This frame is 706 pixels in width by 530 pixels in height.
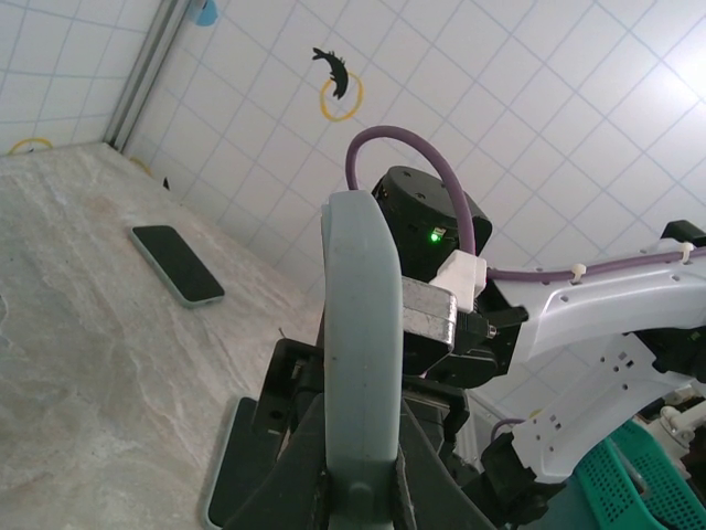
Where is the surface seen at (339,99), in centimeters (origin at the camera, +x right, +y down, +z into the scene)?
(-2.1, -27.5, 71.0)

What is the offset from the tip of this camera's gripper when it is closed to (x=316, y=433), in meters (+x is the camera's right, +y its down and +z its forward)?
(-0.007, -0.005, -0.022)

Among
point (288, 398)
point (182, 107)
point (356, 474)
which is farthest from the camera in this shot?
point (182, 107)

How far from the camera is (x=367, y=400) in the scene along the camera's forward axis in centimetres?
6.7

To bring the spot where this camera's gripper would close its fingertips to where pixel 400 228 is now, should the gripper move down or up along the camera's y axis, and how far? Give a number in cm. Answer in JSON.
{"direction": "up", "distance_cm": 5.4}

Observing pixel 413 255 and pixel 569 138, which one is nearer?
pixel 413 255

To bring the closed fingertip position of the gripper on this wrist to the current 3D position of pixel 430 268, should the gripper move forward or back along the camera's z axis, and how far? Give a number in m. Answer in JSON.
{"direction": "forward", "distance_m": 0.154}

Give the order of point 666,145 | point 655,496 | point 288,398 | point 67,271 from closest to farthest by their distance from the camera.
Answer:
point 288,398 < point 67,271 < point 666,145 < point 655,496

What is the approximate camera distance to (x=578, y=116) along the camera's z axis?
66.7cm

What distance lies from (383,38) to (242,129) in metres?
0.280

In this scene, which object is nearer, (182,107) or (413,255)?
(413,255)

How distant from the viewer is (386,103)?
2.300ft

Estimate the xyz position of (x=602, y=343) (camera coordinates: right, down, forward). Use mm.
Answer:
(457, 140, 780)

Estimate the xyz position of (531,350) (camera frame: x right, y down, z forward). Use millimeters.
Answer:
(132, 61, 317)

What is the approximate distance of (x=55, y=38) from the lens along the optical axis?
54.0cm

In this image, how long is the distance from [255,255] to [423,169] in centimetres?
32.4

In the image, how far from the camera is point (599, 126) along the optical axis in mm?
668

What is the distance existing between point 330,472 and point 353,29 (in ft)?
2.366

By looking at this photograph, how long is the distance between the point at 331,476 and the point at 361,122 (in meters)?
0.704

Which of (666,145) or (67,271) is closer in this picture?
(67,271)

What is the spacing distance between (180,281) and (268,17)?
0.438m

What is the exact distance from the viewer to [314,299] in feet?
2.528

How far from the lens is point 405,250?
243mm

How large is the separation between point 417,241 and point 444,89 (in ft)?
1.728

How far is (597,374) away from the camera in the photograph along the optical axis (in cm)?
45.0

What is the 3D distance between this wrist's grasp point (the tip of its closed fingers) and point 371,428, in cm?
2.8

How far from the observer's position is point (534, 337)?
310 millimetres
